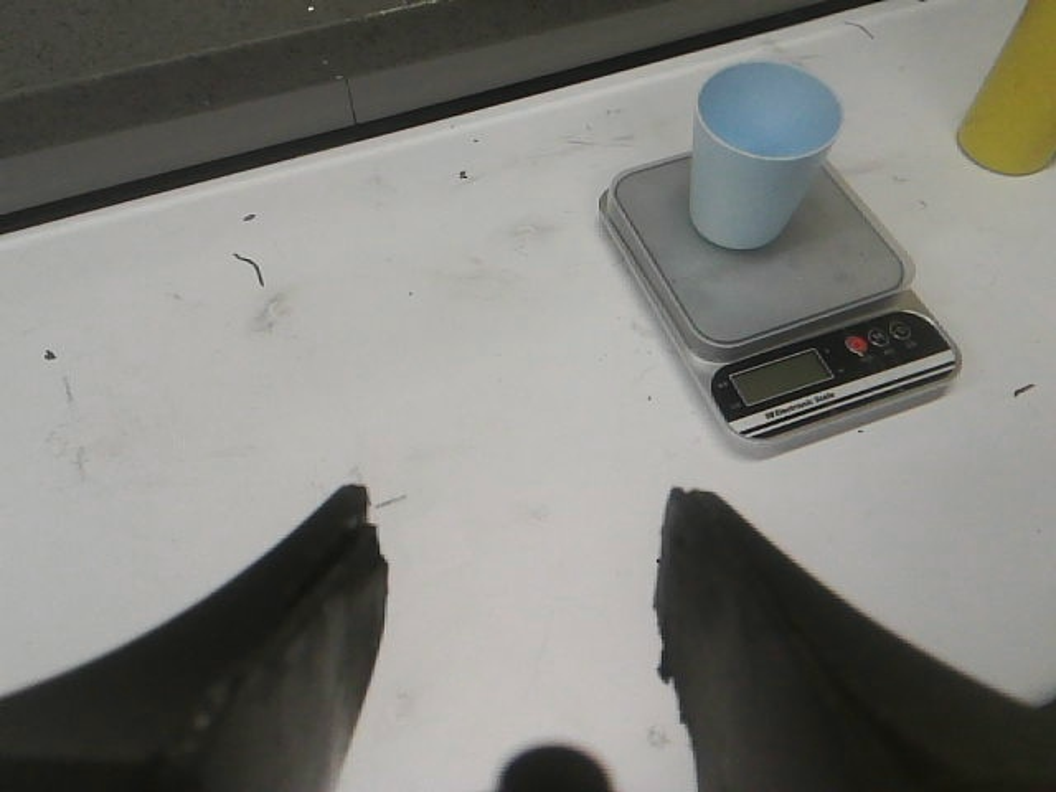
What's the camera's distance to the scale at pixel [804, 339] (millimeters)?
459 millimeters.
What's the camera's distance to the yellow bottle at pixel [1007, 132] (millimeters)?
541 millimeters.
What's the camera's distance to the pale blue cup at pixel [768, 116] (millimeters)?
459 millimeters.
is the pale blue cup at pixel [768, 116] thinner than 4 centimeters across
Nope.
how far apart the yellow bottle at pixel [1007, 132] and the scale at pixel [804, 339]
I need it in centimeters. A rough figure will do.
23 centimeters.
